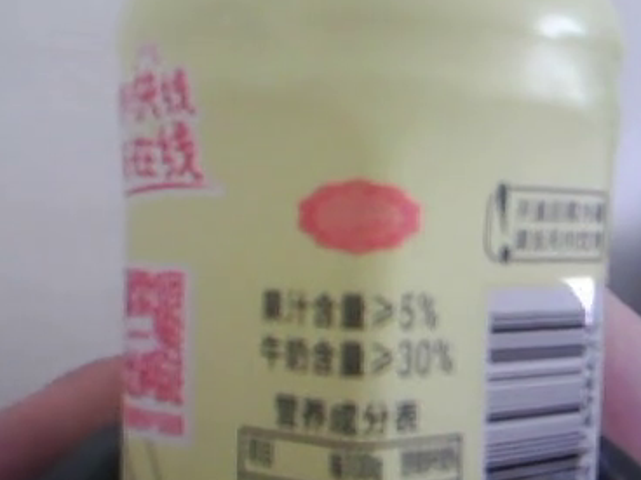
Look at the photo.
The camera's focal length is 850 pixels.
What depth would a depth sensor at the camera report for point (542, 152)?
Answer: The picture puts point (542, 152) at a depth of 8.1 cm.
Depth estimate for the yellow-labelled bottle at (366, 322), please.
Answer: In this image, the depth of the yellow-labelled bottle at (366, 322) is roughly 7.5 cm.
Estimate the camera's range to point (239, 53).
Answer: The picture puts point (239, 53) at a depth of 7.8 cm.
